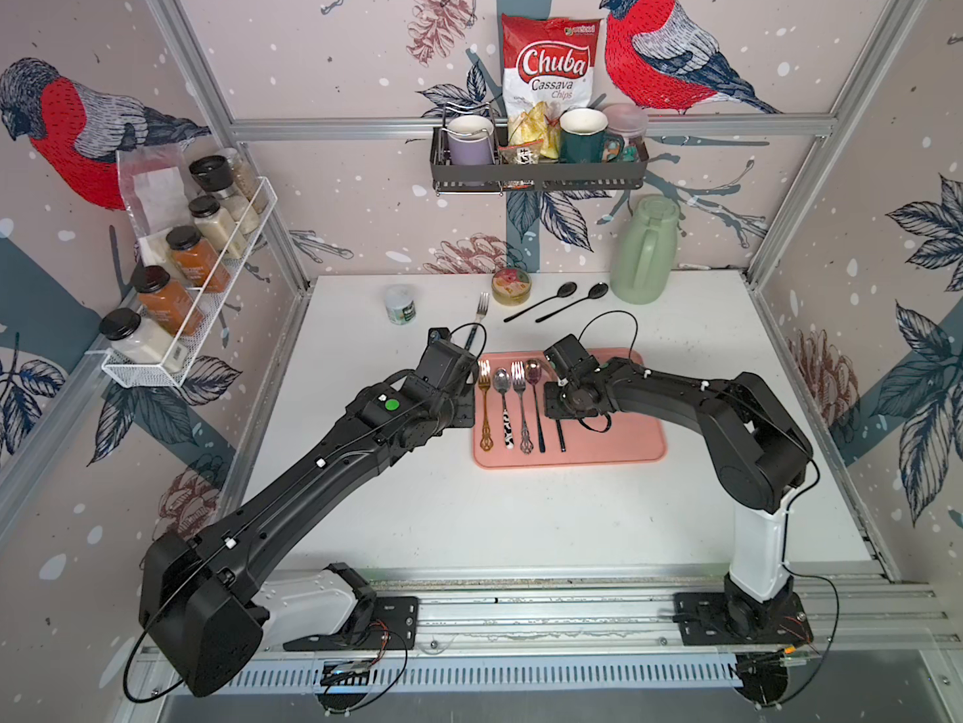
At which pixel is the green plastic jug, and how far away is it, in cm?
(642, 262), 102.2 cm
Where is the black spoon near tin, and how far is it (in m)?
(569, 288), 1.203 m
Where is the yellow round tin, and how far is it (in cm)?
(511, 286), 117.0 cm
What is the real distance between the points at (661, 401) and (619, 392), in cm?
7.4
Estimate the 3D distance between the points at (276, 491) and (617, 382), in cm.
44.9
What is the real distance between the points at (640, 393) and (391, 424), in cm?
33.5
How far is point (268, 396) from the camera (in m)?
1.079
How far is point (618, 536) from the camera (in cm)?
84.0
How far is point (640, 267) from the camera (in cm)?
103.3
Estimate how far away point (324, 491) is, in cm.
46.0
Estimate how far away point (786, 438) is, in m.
0.494
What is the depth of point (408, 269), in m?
1.264
